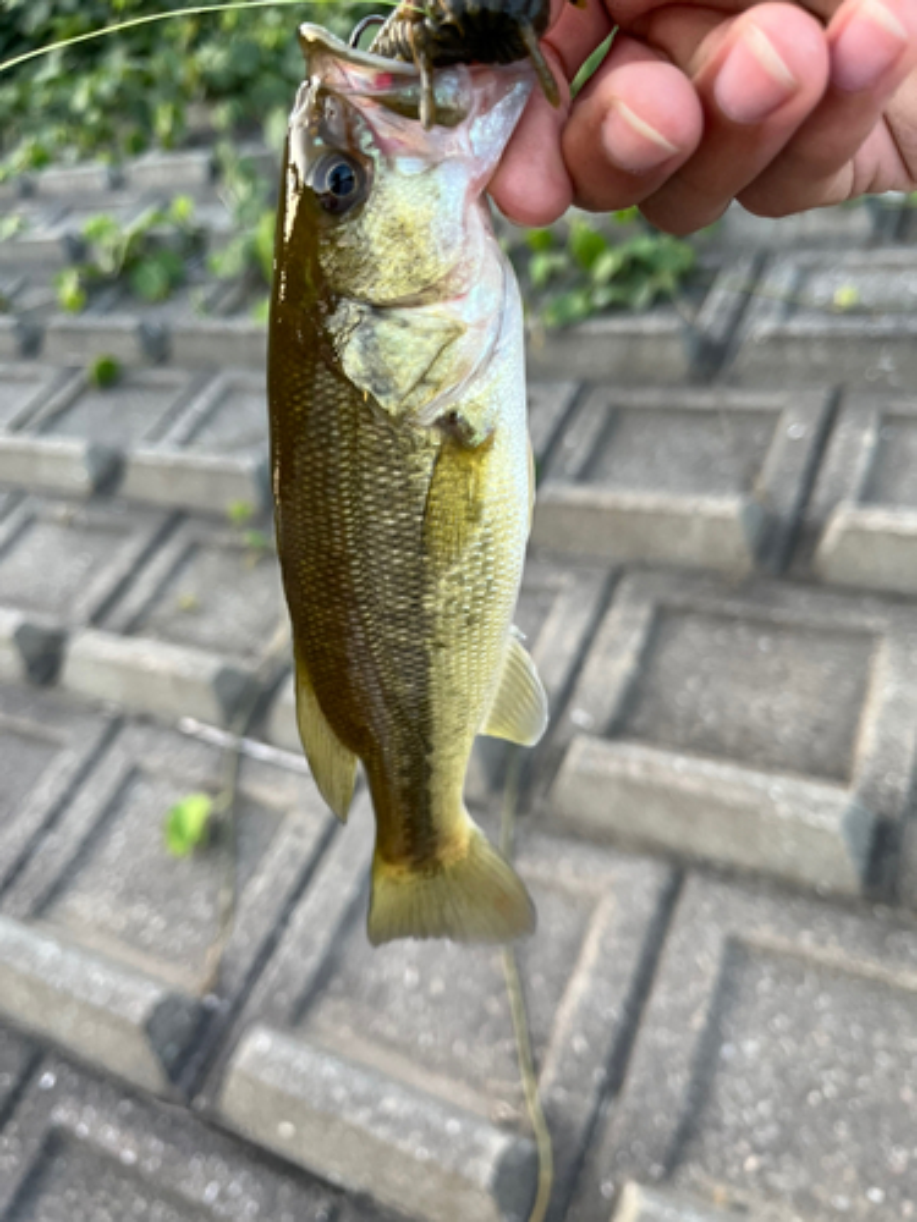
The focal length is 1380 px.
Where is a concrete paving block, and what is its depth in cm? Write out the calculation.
Pixel: (717, 812)
Opposite edges: (563, 775), (871, 849)
Apparent size = √((871 - 563)² + (849 - 775)²) = 317 px
True size ≈ 33.0 cm
Distance = focal length × true size / apparent size = 1380 × 33.0 / 317 = 143.7 cm
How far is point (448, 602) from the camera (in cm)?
97.1
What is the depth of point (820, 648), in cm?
157.7
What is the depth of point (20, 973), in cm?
155.2
